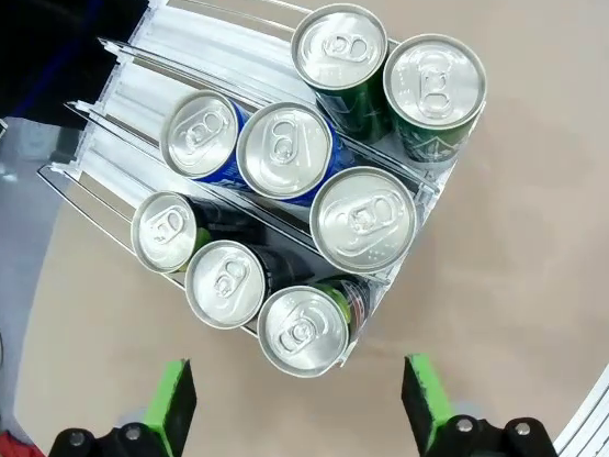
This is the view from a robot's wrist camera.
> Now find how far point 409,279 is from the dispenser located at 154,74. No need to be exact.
33 centimetres.
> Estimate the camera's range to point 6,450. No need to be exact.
165 centimetres.
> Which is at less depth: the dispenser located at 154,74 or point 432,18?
Point 432,18.
